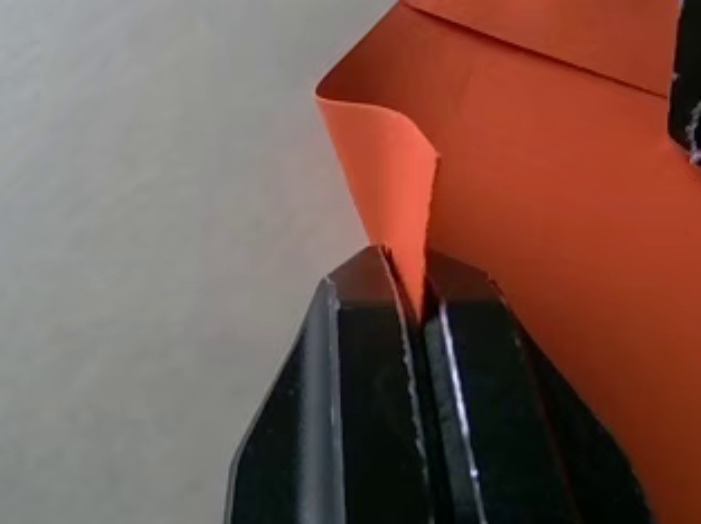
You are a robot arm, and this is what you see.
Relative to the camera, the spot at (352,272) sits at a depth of 0.088 meters.
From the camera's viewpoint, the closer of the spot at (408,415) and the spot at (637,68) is the spot at (408,415).
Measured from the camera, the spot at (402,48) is 0.124 meters away.
